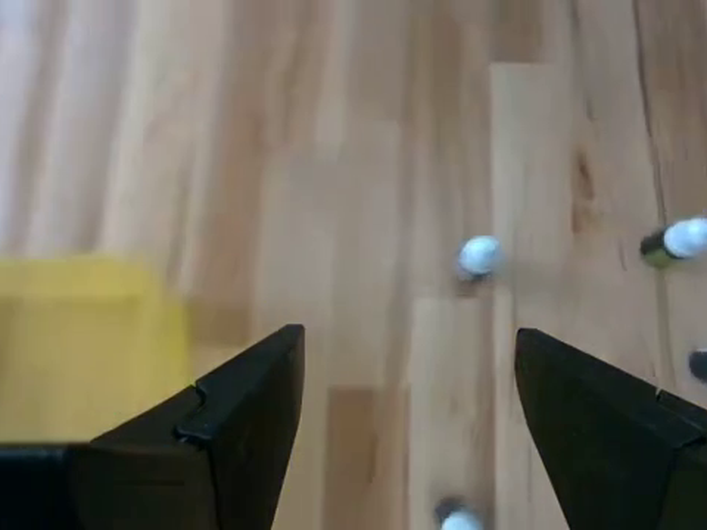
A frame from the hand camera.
Question: How far away is the yellow tray at column 43, row 339 from the hand's fingertips?
[1] 246 mm
[2] 141 mm
[3] 81 mm
Answer: 1

